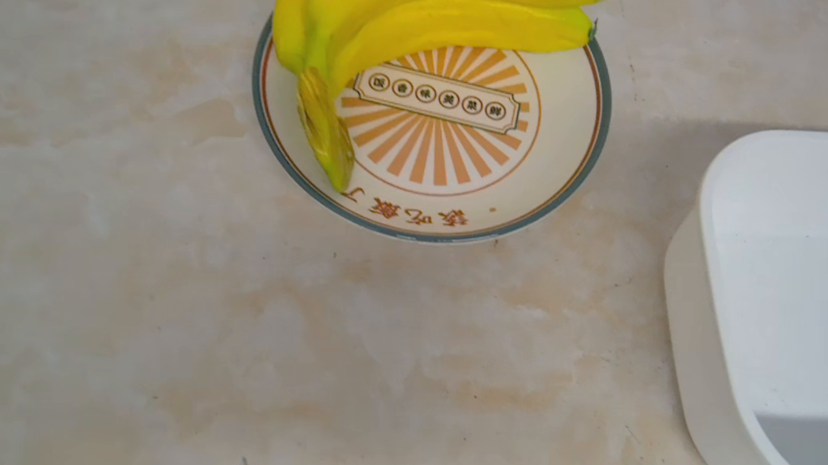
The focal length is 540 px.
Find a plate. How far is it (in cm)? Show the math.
Pixel: (477, 127)
Edges: (261, 126), (603, 145)
Size in the image = sqrt((603 - 261)^2 + (145 - 126)^2) = 343 px
Physical size: about 18.4 cm
Distance from the camera = focal length * physical size / size in the image = 540 * 18.4 / 343 = 29.0 cm
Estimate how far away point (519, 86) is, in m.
0.323
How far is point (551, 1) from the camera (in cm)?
29.5
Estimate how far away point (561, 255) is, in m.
0.290
